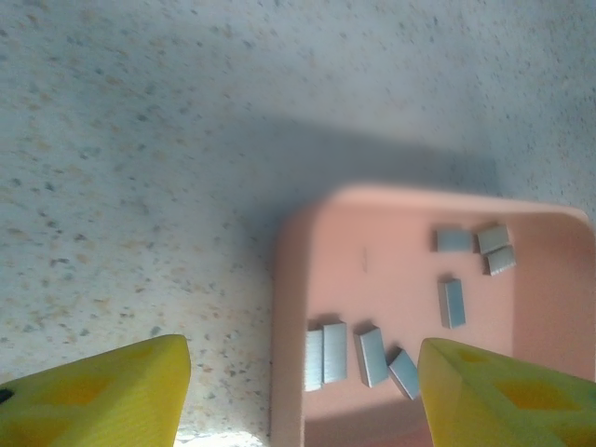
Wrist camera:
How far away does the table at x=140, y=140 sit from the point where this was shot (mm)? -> 137 millimetres.
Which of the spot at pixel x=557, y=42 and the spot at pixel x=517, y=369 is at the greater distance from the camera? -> The spot at pixel x=557, y=42.
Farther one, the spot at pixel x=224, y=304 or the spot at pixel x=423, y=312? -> The spot at pixel x=423, y=312.
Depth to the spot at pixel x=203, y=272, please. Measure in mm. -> 147 millimetres.
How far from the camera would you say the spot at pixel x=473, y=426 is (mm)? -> 65 millimetres.
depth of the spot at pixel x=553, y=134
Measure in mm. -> 256 millimetres.
